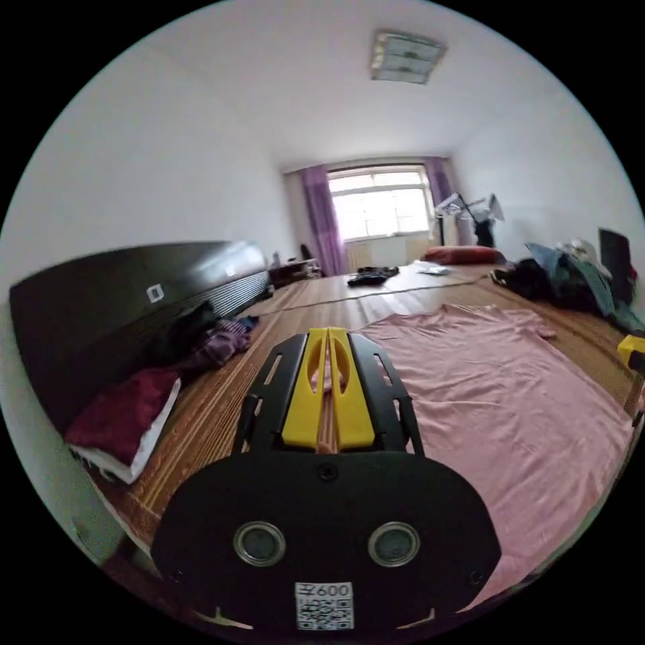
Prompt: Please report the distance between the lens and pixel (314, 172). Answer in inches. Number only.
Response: 143.2

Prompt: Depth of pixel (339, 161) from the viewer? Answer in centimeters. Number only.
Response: 352.9

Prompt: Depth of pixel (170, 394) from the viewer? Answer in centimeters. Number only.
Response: 42.4

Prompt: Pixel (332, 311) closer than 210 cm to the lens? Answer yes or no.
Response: Yes

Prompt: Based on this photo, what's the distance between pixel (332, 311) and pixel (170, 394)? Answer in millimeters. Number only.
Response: 817

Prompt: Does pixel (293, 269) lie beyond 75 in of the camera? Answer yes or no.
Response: Yes

